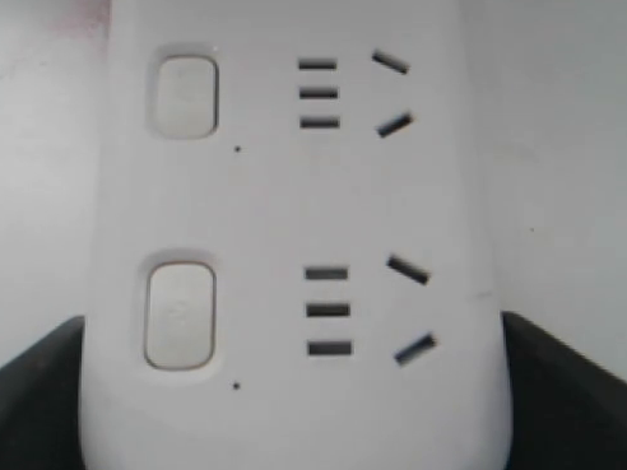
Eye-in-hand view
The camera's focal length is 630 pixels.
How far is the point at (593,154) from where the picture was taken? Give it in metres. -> 0.149 metres.
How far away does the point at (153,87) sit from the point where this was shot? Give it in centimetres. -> 11.1 centimetres.
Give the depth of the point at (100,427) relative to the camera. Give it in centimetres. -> 9.5 centimetres.
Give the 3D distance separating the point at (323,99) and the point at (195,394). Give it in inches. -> 2.2 inches.
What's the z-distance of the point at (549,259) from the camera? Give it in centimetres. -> 14.1 centimetres.
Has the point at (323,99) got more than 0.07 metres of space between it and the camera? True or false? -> True.
